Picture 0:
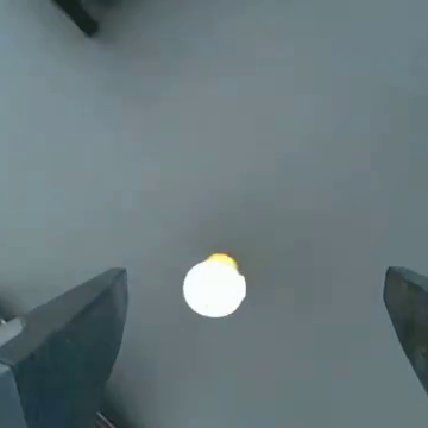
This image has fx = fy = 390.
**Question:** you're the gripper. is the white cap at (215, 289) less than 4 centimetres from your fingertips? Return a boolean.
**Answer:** false

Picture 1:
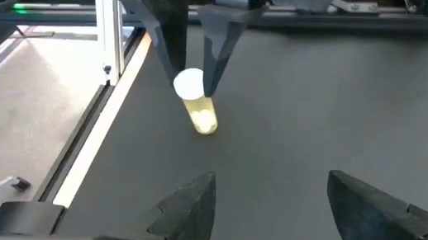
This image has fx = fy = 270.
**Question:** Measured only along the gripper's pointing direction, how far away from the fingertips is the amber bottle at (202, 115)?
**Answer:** 13.6 centimetres

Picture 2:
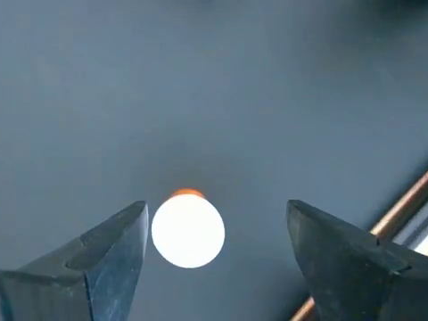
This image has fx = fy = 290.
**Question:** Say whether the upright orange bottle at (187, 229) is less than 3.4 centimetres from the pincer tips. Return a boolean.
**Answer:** false

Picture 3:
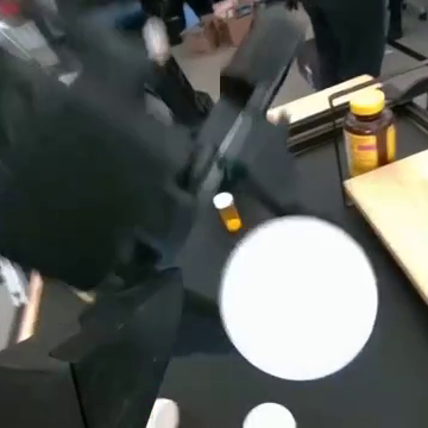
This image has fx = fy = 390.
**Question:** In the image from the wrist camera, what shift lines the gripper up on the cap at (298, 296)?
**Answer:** left: 0.2 centimetres; down: 0.7 centimetres

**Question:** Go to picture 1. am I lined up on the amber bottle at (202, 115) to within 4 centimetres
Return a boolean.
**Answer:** false

